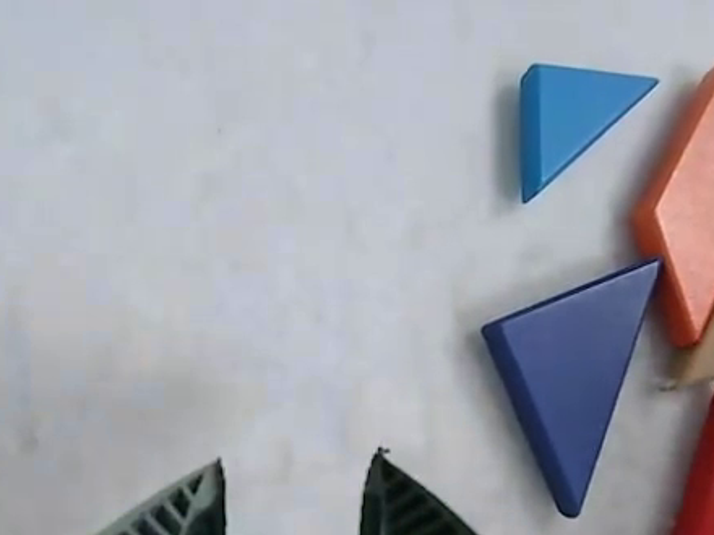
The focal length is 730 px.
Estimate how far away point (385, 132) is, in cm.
17.9
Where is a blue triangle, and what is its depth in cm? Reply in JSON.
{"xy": [568, 104], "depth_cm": 17.6}
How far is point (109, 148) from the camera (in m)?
0.17
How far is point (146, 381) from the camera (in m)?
0.16
